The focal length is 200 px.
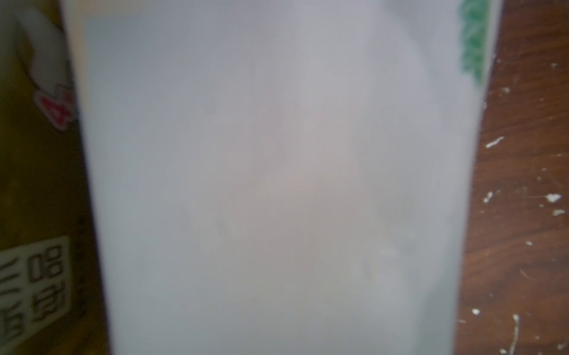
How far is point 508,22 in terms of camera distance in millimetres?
94

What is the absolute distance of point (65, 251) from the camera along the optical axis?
0.060 meters

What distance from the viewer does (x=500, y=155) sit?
10.0cm

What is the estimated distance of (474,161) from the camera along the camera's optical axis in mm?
99

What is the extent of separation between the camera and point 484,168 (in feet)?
0.327

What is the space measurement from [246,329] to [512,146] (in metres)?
0.143

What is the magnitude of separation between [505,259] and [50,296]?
0.188 meters

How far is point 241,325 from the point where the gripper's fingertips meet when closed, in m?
0.057

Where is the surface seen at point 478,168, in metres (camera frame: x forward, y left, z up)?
(0.100, -0.097, 0.010)

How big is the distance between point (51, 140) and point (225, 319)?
2.76 inches

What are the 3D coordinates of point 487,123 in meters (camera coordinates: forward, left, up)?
(0.098, -0.099, 0.030)

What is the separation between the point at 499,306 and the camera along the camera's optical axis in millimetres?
106

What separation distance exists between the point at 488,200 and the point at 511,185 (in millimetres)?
14

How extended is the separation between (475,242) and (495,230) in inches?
0.48

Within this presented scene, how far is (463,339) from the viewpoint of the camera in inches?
4.19

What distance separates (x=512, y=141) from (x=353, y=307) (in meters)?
0.123

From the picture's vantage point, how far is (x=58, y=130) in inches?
2.37

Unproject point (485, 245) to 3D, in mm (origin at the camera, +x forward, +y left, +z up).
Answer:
(103, -105, -27)

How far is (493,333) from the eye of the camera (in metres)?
0.107
